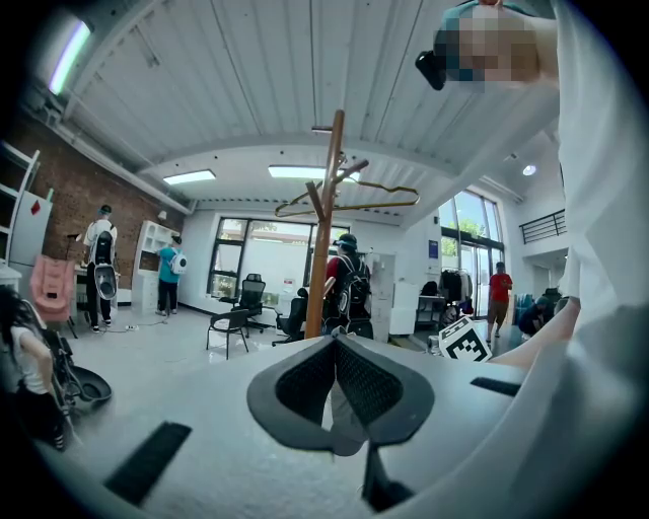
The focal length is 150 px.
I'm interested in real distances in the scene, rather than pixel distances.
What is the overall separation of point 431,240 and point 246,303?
15.041 ft

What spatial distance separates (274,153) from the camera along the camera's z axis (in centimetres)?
191.2

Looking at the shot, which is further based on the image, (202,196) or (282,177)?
(202,196)

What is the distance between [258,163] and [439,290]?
464.6 centimetres

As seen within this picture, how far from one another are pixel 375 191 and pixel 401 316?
2457 millimetres

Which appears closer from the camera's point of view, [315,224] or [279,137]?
[279,137]

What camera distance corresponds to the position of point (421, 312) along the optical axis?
3145 mm

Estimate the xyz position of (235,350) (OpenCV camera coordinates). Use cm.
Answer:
(-134.5, 130.4, 182.8)

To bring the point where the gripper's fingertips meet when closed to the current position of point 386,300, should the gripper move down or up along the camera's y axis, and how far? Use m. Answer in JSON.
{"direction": "down", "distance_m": 0.729}

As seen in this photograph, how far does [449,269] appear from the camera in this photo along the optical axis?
3.65 m

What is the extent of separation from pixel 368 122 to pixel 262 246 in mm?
3306

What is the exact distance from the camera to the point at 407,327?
2721 millimetres

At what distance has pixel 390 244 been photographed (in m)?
3.47

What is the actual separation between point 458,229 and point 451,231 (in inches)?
14.21

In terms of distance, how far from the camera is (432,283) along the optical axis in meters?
3.03

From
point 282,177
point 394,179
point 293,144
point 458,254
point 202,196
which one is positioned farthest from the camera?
point 458,254

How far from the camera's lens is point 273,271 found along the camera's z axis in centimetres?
351.2

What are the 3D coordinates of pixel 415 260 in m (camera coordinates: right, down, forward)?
(2.090, -0.001, 3.446)

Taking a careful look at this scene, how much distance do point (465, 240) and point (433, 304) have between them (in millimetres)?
2444

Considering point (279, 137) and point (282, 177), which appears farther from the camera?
point (282, 177)

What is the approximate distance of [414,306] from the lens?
2775 mm

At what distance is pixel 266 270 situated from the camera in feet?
11.52

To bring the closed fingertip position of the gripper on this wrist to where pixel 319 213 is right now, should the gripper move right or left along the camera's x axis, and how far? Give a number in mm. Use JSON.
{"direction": "left", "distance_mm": 27}

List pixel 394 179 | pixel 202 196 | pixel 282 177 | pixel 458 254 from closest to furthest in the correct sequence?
pixel 394 179
pixel 282 177
pixel 202 196
pixel 458 254

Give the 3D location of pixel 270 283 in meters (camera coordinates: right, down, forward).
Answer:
(-1.394, 0.553, 3.481)

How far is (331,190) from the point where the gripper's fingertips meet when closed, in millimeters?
314

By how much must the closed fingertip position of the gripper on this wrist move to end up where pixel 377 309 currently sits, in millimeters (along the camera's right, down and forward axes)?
(913, 890, 2654)
